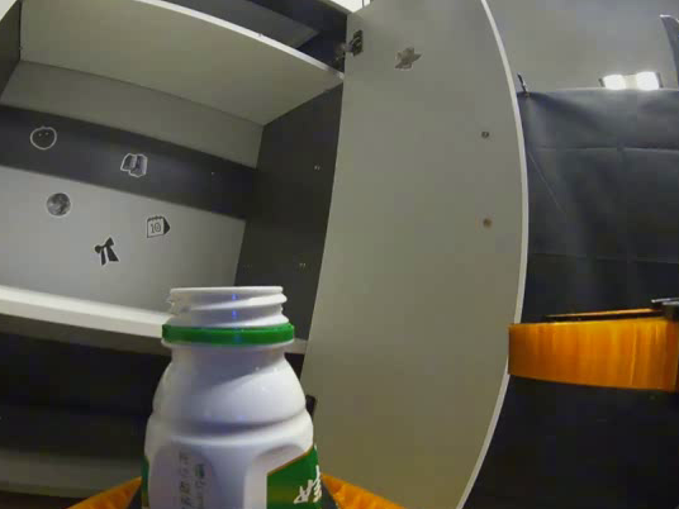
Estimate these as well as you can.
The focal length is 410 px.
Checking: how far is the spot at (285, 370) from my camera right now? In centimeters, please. Looks like 10.3 cm.
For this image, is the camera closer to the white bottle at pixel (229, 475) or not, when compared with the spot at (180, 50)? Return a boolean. true
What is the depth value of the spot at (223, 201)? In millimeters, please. It's 707 mm away.
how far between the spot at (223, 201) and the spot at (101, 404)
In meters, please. Just about 0.455 m.
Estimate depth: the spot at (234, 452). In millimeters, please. It's roughly 84 mm from the lens.
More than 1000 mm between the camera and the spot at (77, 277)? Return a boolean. false
